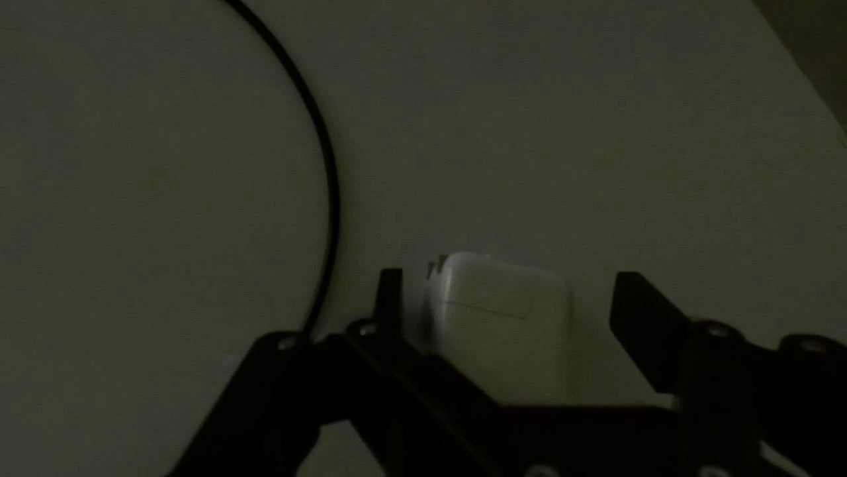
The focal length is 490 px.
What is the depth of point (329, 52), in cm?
18.5
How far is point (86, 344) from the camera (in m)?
0.144
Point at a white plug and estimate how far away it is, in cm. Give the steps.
Location: (498, 302)
Edges: (430, 325), (568, 331)
Apparent span = sqrt((568 - 430)^2 + (331 - 325)^2) = 138 px
Actual span: about 4.3 cm
Depth = focal length * actual span / apparent span = 490 * 4.3 / 138 = 15.3 cm
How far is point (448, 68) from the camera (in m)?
0.197
